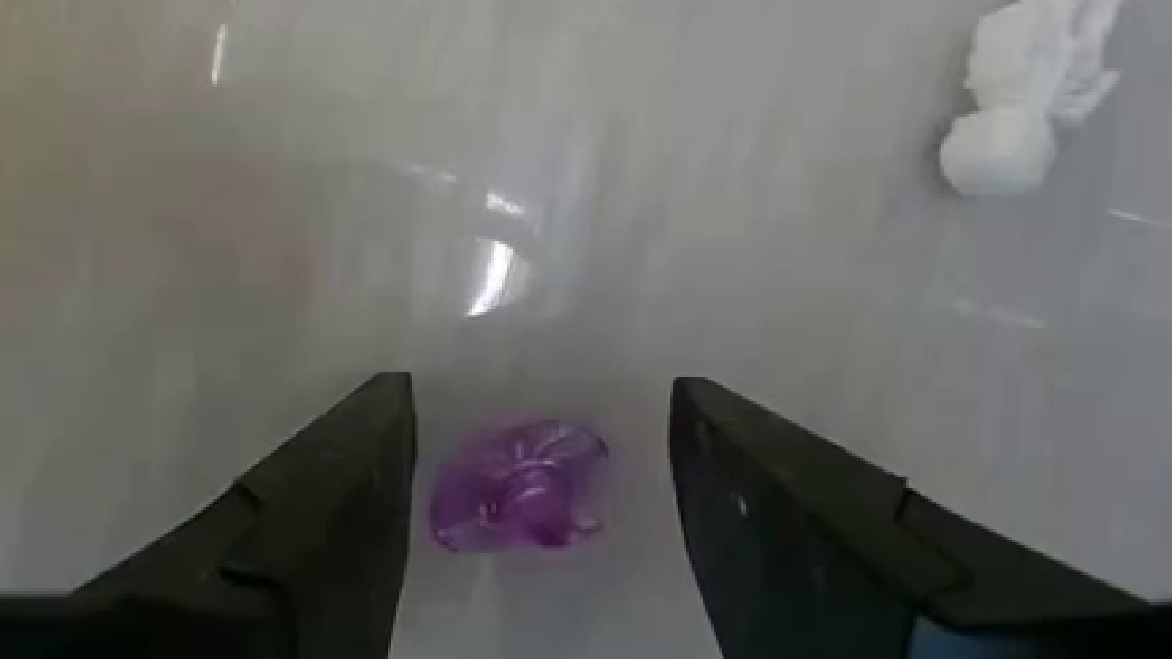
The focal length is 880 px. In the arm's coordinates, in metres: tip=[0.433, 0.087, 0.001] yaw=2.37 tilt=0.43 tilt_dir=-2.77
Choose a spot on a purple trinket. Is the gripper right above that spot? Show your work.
Purple trinket: pixel (514, 494)
Spot straight below the gripper: (536, 410)
Error right in the image ≈ -0.004 m
Error up in the image ≈ -0.011 m
Image right, in the arm's axes = (cos(yaw), sin(yaw)) = (cos(2.37), sin(2.37)) = (-0.717, 0.697)
Image up, in the arm's axes = (-sin(yaw), cos(yaw)) = (-0.697, -0.717)
Move = error right × image right + error up × image up = -0.004 × (-0.717, 0.697) + (-0.011) × (-0.697, -0.717) = (0.011, 0.005) m
New position = tip + move = (0.433, 0.087) + (0.011, 0.005) = (0.444, 0.092) m
Length of the move = √(0.011² + 0.005²) = 0.012 m
Lined up (within 0.02 m)? 0.012 < 0.02, so yes
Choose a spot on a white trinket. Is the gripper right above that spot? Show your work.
White trinket: pixel (1024, 85)
Spot straight below the gripper: (536, 410)
Error right in the image ≈ 0.067 m
Error up in the image ≈ 0.043 m
Image right, in the arm's axes = (cos(yaw), sin(yaw)) = (cos(2.37), sin(2.37)) = (-0.717, 0.697)
Image up, in the arm's axes = (-sin(yaw), cos(yaw)) = (-0.697, -0.717)
Move = error right × image right + error up × image up = 0.067 × (-0.717, 0.697) + 0.043 × (-0.697, -0.717) = (-0.078, 0.016) m
New position = tip + move = (0.433, 0.087) + (-0.078, 0.016) = (0.355, 0.103) m
Length of the move = √((-0.078)² + 0.016²) = 0.080 m
Lined up (within 0.02 m)? 0.080 ≥ 0.02, so no
